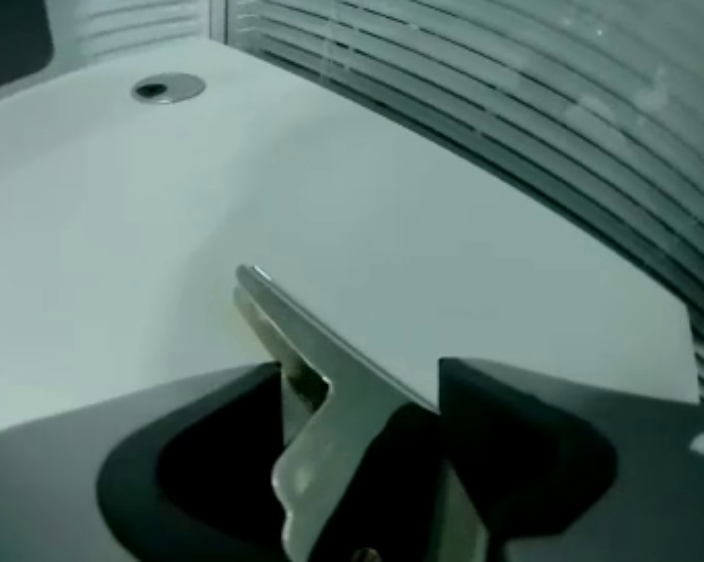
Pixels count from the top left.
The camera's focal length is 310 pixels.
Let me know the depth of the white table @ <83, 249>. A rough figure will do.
0.14 m
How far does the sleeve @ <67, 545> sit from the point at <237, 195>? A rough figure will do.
not found
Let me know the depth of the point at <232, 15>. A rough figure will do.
0.31 m
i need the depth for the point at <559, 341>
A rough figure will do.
0.16 m
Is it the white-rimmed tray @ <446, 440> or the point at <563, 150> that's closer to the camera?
not in view
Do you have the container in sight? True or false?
false
